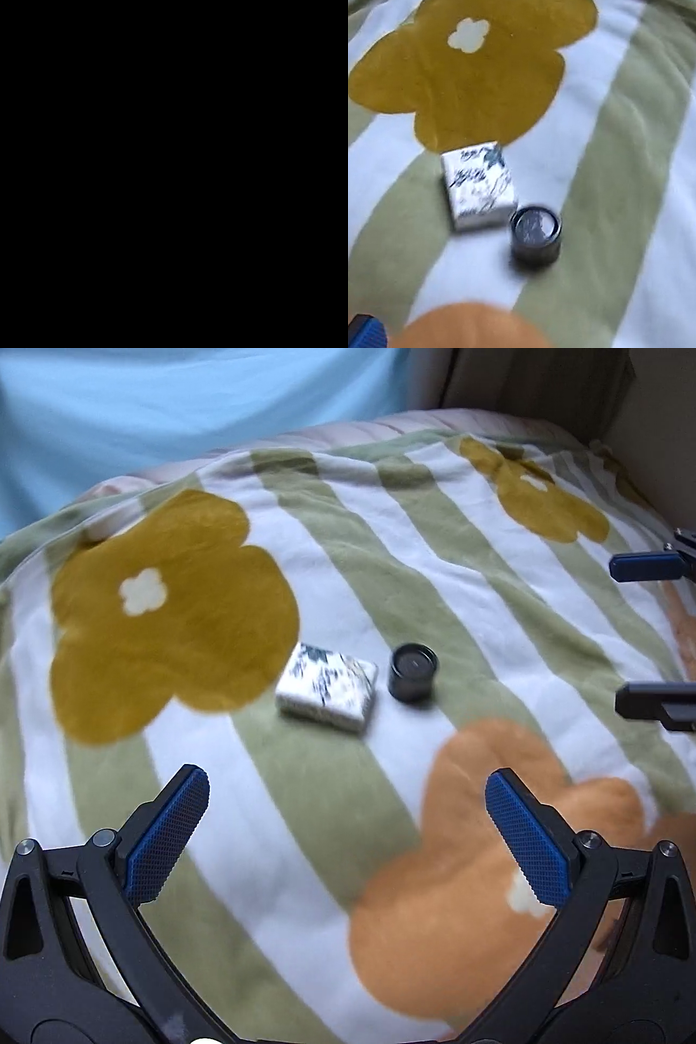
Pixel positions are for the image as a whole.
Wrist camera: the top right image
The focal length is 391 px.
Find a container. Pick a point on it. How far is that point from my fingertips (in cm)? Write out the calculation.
Where the fingertips would meet: pixel (549, 318), depth: about 12.9 cm
Container: pixel (537, 235), depth: about 26.1 cm
Forward = object depth - fingertip depth = 26.1 - 12.9 = 13.2 cm
Right of the fingertips: about -0.7 cm
Down from the fingertips: about -2.0 cm
Distance = sqrt(forward^2 + right^2 + down^2) = sqrt(13.2^2 + (-0.7)^2 + (-2.0)^2) = 13.4 cm
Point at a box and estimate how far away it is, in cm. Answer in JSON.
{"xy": [481, 188], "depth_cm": 28.3}
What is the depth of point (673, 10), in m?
0.374
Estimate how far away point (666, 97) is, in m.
0.333
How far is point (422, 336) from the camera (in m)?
0.254
